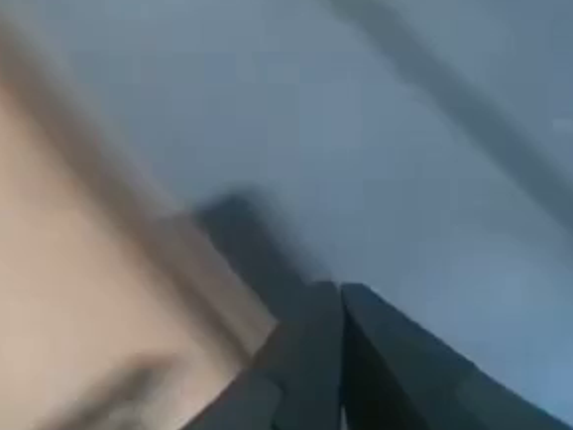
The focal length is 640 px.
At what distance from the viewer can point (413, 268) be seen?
1.631 metres

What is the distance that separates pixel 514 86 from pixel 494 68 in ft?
0.292

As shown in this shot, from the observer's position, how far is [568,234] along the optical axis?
1.838 metres

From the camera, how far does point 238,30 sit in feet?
6.237

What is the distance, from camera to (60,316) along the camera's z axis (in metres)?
0.337

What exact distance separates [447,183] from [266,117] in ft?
1.765

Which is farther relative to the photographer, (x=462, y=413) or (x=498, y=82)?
(x=498, y=82)

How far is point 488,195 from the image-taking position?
184.4cm

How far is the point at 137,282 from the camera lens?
36.2 centimetres

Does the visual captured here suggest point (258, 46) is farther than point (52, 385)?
Yes

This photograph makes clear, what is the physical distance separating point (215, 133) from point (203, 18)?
0.417 m

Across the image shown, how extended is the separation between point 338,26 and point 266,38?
262mm

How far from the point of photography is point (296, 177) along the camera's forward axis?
1684 mm

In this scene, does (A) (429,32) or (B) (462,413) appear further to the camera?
(A) (429,32)

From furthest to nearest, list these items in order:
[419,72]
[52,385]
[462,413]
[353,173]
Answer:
[419,72], [353,173], [52,385], [462,413]

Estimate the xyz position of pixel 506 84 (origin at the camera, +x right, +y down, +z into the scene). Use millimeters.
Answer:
(722, -430, 2137)

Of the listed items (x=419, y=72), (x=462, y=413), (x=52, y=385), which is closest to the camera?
(x=462, y=413)

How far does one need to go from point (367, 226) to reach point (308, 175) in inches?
8.06

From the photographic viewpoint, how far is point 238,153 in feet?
5.485

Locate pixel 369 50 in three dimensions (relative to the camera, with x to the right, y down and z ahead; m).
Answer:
(0.262, -0.520, 2.046)

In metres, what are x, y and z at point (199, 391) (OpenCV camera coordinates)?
(-0.045, 0.091, 0.332)

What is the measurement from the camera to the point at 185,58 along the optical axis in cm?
178.2

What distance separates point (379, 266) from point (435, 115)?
0.607m
